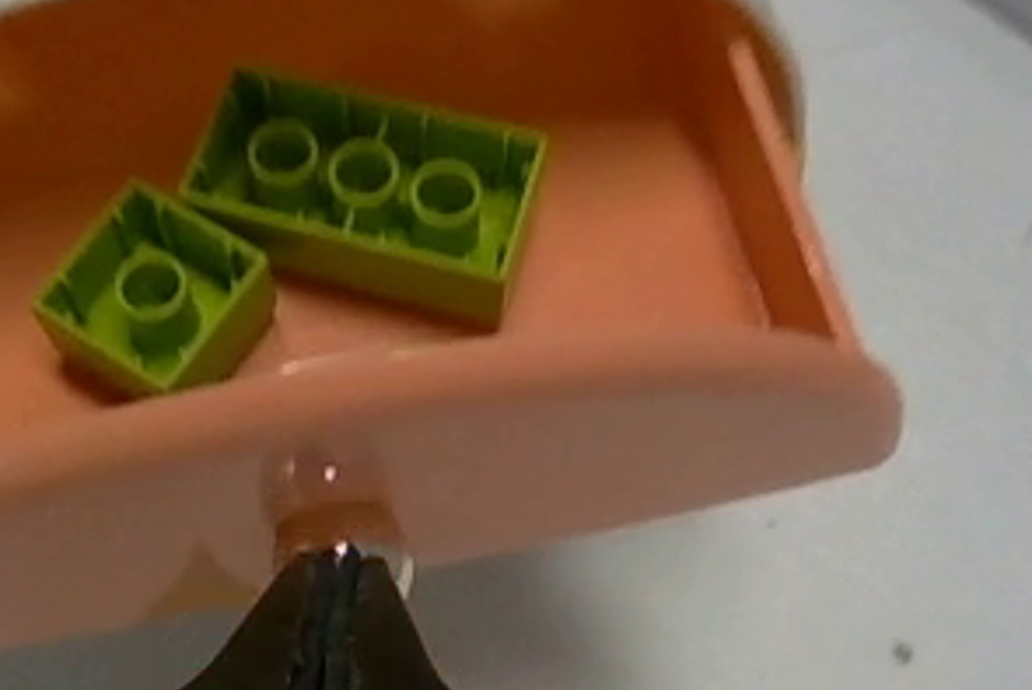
the small green brick located at <159, 302> width (real) ... 3.7cm.
